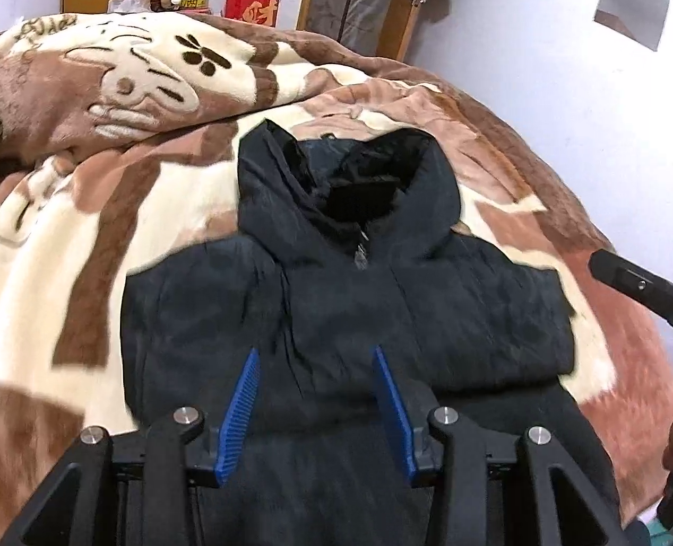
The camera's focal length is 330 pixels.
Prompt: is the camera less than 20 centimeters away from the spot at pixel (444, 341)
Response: No.

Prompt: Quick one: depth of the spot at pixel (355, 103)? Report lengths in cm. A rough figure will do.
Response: Around 74 centimeters.

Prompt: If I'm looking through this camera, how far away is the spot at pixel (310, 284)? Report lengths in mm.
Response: Around 297 millimeters.

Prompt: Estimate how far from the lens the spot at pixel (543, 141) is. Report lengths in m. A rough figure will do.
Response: Around 1.30 meters.

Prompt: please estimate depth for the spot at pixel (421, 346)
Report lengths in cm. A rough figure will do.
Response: Around 28 centimeters.

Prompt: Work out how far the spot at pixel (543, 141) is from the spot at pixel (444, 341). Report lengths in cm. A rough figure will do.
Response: Around 155 centimeters.

